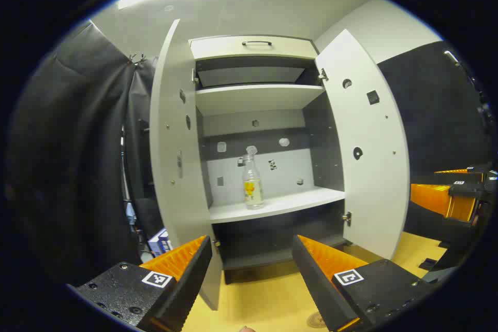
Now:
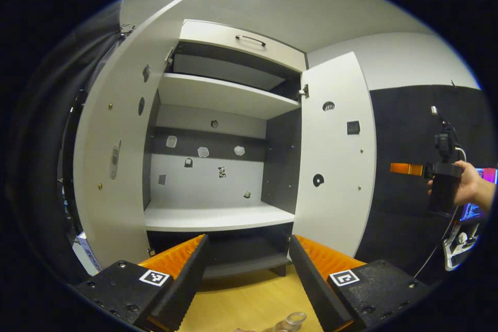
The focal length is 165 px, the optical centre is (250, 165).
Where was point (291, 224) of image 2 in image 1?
[342, 202]
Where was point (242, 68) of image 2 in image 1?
[261, 69]
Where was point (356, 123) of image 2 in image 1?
[374, 92]
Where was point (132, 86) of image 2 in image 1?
[177, 108]
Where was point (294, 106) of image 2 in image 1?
[320, 91]
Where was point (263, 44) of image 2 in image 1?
[269, 43]
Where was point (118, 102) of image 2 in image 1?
[172, 123]
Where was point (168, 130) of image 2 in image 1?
[216, 138]
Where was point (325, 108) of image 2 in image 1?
[345, 86]
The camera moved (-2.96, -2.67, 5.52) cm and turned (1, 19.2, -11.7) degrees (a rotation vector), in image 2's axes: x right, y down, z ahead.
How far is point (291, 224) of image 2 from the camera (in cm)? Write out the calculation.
Match in image 1: (342, 202)
Lens distortion: too large to triangulate
Estimated depth ~ 52.9 cm
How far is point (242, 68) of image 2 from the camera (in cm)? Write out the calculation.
Match in image 1: (261, 69)
Lens distortion: too large to triangulate
Estimated depth ~ 54.5 cm
